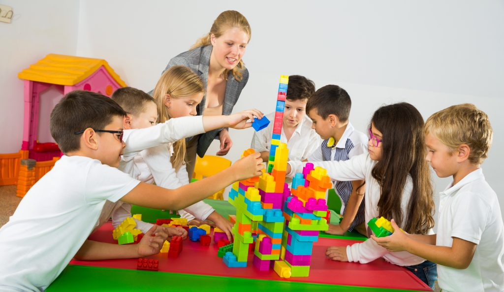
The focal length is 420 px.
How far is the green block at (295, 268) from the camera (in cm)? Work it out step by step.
Edge pixels: (284, 261), (310, 266)
True size ≈ 7.8 cm
Size in pixels = sqrt((310 - 284)^2 + (266 - 261)^2) = 26 px
Distance = focal length * true size / size in pixels = 420 * 7.8 / 26 = 126.0 cm
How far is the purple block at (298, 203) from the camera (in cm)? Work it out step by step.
Edge pixels: (290, 197), (308, 212)
True size ≈ 6.7 cm
Size in pixels = sqrt((308 - 290)^2 + (212 - 197)^2) = 23 px
Distance = focal length * true size / size in pixels = 420 * 6.7 / 23 = 122.3 cm
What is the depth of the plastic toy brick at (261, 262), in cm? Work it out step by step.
Edge pixels: (253, 261), (269, 267)
True size ≈ 5.3 cm
Size in pixels = sqrt((269 - 253)^2 + (267 - 261)^2) = 17 px
Distance = focal length * true size / size in pixels = 420 * 5.3 / 17 = 130.9 cm
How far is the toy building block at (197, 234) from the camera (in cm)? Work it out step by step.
Edge pixels: (188, 233), (206, 233)
True size ≈ 6.4 cm
Size in pixels = 206 - 188 = 18 px
Distance = focal length * true size / size in pixels = 420 * 6.4 / 18 = 149.3 cm
